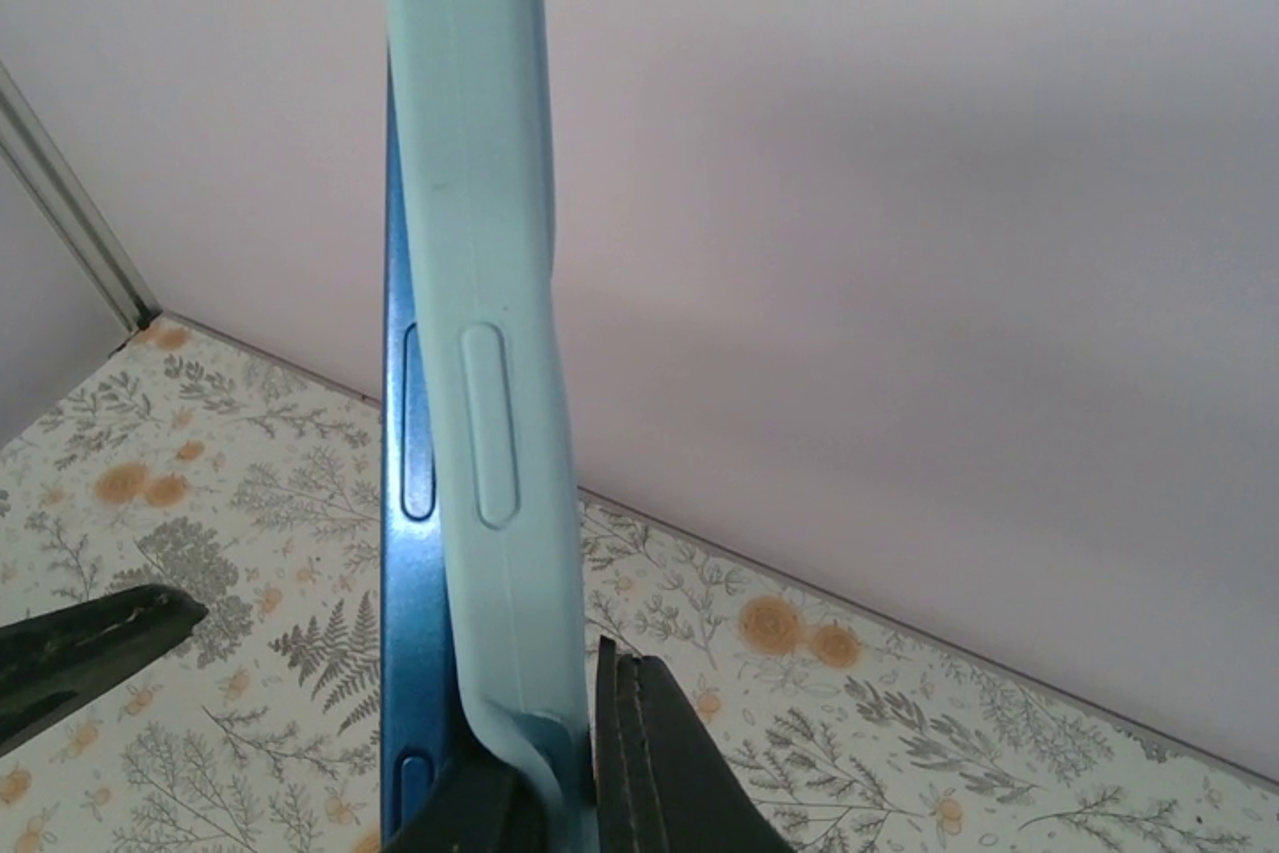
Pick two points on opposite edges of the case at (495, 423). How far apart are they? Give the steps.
Real span ~ 1.2 cm
Opposite edges: (433, 428), (567, 419)
Apparent span = sqrt((567 - 433)**2 + (428 - 419)**2) = 134 px
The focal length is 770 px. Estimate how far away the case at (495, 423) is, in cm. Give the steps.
Depth = focal length * real span / apparent span = 770 * 1.2 / 134 = 6.9 cm
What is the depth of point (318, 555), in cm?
54.0
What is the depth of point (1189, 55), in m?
0.216
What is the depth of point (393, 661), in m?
0.072
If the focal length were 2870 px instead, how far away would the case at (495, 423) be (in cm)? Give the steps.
Depth = focal length * real span / apparent span = 2870 * 1.2 / 134 = 25.7 cm
